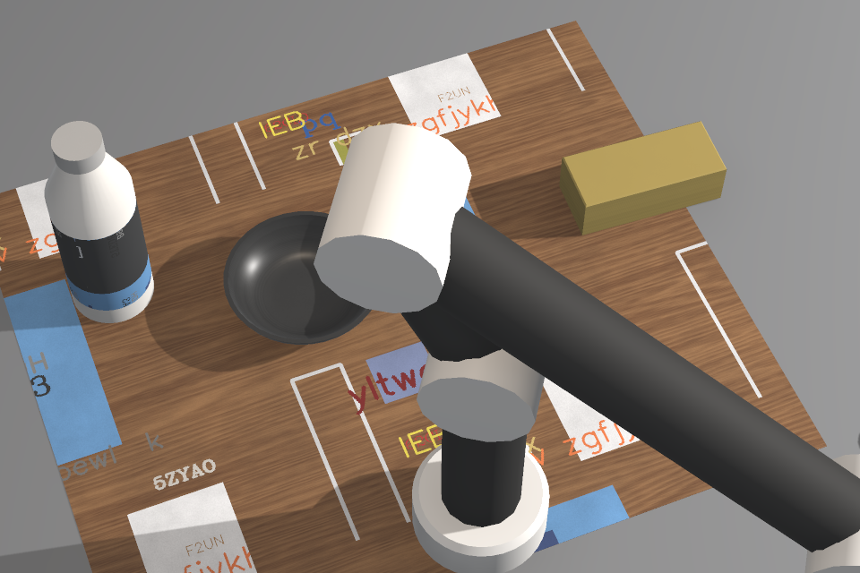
Q: Estimate the true distance between the bowl at pixel (x=287, y=283) and the bottle at pixel (x=98, y=226).
A: Approximately 14.9 cm.
Q: Estimate the true distance between point (x=89, y=199) and the block at pixel (x=641, y=177).
A: Approximately 36.5 cm.
Q: Estimate the true distance between point (x=465, y=222) and point (x=471, y=203).
A: Approximately 37.7 cm.
Q: Estimate the true distance between point (x=237, y=265) and point (x=803, y=560).
A: Approximately 40.2 cm.
